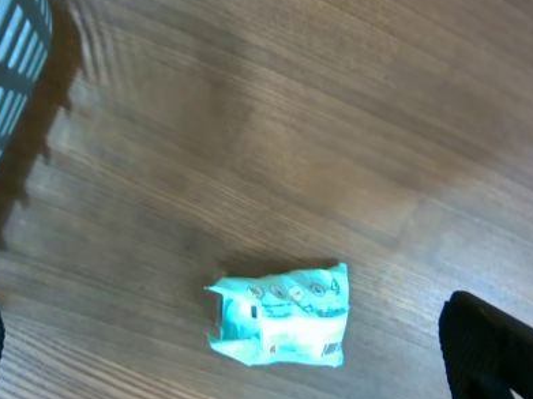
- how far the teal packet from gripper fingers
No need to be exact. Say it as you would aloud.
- twenty-four centimetres
